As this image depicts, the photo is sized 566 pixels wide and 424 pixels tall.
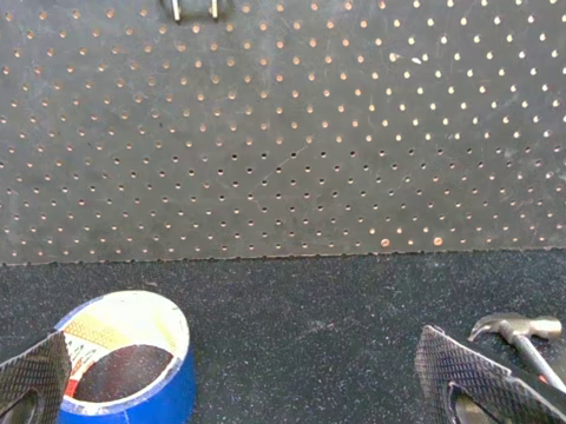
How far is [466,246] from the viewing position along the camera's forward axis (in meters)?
0.40

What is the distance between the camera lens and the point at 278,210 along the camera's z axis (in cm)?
36.3

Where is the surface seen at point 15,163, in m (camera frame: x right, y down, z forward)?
(-0.239, -0.044, 0.322)

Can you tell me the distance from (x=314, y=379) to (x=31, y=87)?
31.8 cm

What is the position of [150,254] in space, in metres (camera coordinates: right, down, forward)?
(-0.132, 0.043, 0.372)

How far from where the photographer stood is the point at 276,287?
0.35 metres

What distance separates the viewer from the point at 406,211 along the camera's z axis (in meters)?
0.38

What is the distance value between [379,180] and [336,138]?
2.27 inches

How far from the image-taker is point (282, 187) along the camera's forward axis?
0.35m

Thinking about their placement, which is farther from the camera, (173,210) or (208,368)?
(173,210)

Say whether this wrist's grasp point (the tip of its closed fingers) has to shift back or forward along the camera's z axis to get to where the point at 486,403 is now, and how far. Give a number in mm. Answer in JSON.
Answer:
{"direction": "back", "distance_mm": 23}

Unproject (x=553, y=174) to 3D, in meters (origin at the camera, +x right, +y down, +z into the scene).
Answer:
(0.245, -0.034, 0.377)

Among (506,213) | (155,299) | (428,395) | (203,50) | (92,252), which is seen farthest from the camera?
(506,213)

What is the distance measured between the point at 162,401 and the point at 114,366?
0.09 metres

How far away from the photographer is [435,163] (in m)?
0.36

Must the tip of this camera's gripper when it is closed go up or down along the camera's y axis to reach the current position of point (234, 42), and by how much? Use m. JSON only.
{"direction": "up", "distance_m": 0.163}

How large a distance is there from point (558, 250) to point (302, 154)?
10.98 inches

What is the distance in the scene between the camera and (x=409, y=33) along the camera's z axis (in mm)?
309

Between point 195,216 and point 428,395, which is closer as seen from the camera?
point 428,395

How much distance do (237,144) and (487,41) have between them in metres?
0.21

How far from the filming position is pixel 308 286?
1.147ft

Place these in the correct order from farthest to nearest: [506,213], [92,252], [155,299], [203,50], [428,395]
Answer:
[506,213], [92,252], [203,50], [155,299], [428,395]

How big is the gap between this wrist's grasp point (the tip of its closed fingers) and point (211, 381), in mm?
188

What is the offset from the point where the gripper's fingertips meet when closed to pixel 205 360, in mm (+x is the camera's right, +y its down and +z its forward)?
(-46, 77, 176)

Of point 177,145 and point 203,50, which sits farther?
point 177,145

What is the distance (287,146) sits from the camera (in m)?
0.34
